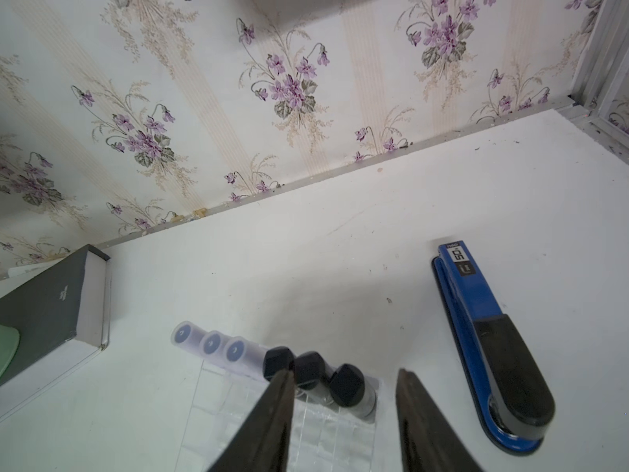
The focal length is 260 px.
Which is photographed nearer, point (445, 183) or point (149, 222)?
point (445, 183)

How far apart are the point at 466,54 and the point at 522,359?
14.83 inches

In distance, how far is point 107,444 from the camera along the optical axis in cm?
28.8

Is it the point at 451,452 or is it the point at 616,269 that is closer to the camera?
the point at 451,452

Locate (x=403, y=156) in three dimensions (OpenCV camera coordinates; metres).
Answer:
(0.140, -0.114, 0.395)

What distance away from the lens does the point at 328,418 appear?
0.227 m

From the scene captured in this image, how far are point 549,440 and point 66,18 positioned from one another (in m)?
0.596

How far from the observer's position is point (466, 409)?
19.8 cm

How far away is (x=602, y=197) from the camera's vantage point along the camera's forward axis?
0.254 metres

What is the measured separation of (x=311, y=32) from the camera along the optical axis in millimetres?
336

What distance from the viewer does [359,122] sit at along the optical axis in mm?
414

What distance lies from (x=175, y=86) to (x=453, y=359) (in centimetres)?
45.0

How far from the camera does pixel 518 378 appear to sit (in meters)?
0.153

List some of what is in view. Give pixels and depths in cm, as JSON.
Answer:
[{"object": "organizer", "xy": [328, 441], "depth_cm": 21.9}]

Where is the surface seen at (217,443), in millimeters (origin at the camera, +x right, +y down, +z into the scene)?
(-87, 176, 251)

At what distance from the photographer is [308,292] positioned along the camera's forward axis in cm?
31.2

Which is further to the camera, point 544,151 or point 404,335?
point 544,151

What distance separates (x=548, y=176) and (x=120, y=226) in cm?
68.8
